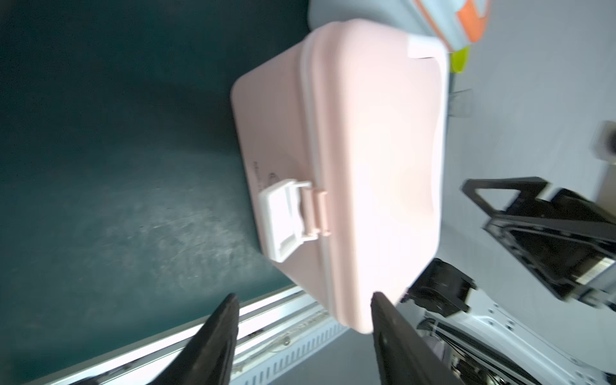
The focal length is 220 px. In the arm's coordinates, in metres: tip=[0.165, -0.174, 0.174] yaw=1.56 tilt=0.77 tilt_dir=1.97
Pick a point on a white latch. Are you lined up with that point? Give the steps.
White latch: pixel (292, 222)
Going straight down, the gripper lands at: (196, 217)
Gap right in the picture: about 0.027 m
Gap up in the picture: about 0.020 m (measured parallel to the ground, though from here the point appears below the landing spot)
Picture right, in the arm's axes = (cos(yaw), sin(yaw)) = (cos(1.56), sin(1.56)) = (0.011, 1.000)
Picture up, in the arm's axes = (-sin(yaw), cos(yaw)) = (-1.000, 0.011)
Move = gap right * picture right + gap up * picture up = 0.027 * (0.011, 1.000) + 0.020 * (-1.000, 0.011) = (-0.020, 0.027) m
Goal = tip + move = (0.165, -0.174) + (-0.020, 0.027) = (0.145, -0.147) m
Length of the move = sqrt((-0.020)^2 + 0.027^2) = 0.034 m
Lined up (within 0.02 m)? 0.034 >= 0.02, so no
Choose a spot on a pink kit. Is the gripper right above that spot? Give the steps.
Pink kit: pixel (341, 108)
Going straight down, the gripper lands at: (196, 217)
Gap right in the picture: about 0.044 m
Gap up in the picture: about 0.085 m
Picture right, in the arm's axes = (cos(yaw), sin(yaw)) = (cos(1.56), sin(1.56)) = (0.011, 1.000)
Picture up, in the arm's axes = (-sin(yaw), cos(yaw)) = (-1.000, 0.011)
Move = gap right * picture right + gap up * picture up = 0.044 * (0.011, 1.000) + 0.085 * (-1.000, 0.011) = (-0.085, 0.045) m
Goal = tip + move = (0.165, -0.174) + (-0.085, 0.045) = (0.080, -0.129) m
Length of the move = sqrt((-0.085)^2 + 0.045^2) = 0.096 m
Lined up (within 0.02 m)? 0.096 >= 0.02, so no
